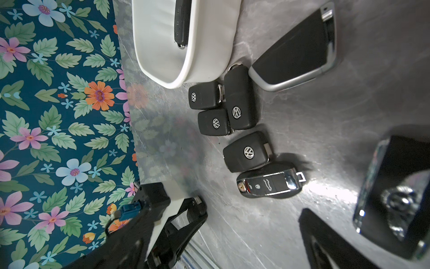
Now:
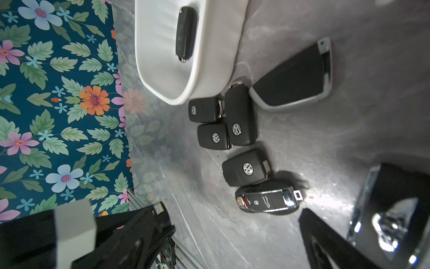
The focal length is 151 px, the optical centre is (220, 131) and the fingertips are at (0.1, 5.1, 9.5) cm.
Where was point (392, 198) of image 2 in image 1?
[403, 172]
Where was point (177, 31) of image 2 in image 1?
[175, 16]
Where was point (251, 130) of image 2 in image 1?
[251, 112]
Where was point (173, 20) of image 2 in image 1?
[171, 5]
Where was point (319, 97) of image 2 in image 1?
[322, 69]
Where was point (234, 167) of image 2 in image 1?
[235, 152]
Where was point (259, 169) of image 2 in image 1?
[260, 152]
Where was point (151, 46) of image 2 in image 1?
[150, 34]
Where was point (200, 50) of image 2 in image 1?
[195, 27]
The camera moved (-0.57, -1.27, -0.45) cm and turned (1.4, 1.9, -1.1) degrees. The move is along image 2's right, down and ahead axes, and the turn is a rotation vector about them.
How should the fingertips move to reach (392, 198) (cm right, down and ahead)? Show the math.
Match in image 1: (403, 172)
Lens distortion: small
Without the rotation = (403, 172) rotated by (-1.4, -1.9, 1.1) degrees = (392, 178)
Parallax in y = 178 − 198 = -20 px
Pixels from centre = 178 − 131 = 47 px
Depth = (focal length × move down − pixels from centre × move ahead) / parallax = (151 × (-1.27) − 47 × (-0.45)) / (-20) = (-191.77 − (-21.15)) / (-20) = -170.62 / (-20) = 8.5 cm
Right of the camera ≈ 9.7 cm
Down from the camera ≈ 3.6 cm
Offset = (right, down, depth) − fingertips = (9.7, 3.6, 8.5) − (0.1, 5.1, 9.5) = (9.6, -1.5, -1.0) cm
Would the fingertips close on that exact spot? no
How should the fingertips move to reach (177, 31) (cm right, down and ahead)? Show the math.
Match in image 1: (175, 16)
Lens distortion: small
Without the rotation = (175, 16) rotated by (-1.4, -1.9, 1.1) degrees = (173, 20)
Parallax in y = 20 − 31 = -11 px
Pixels from centre = 20 − 131 = -111 px
Depth = (focal length × move down − pixels from centre × move ahead) / parallax = (151 × (-1.27) − (-111) × (-0.45)) / (-11) = (-191.77 − 49.95) / (-11) = -241.72 / (-11) = 22.0 cm
Right of the camera ≈ -6.4 cm
Down from the camera ≈ -13.6 cm
Offset = (right, down, depth) − fingertips = (-6.4, -13.6, 22.0) − (0.1, 5.1, 9.5) = (-6.5, -18.7, 12.5) cm
Would the fingertips close on that exact spot? no
